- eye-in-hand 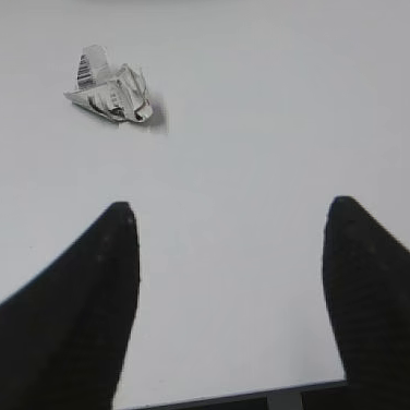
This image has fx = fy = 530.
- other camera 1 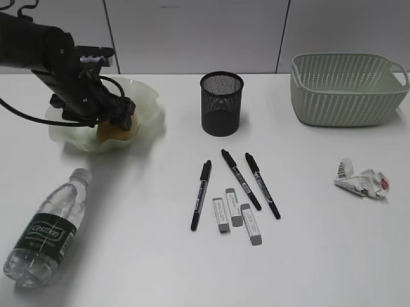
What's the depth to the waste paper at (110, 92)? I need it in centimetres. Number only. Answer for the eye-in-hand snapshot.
41.9
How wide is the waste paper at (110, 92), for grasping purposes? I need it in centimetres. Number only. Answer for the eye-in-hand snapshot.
4.6
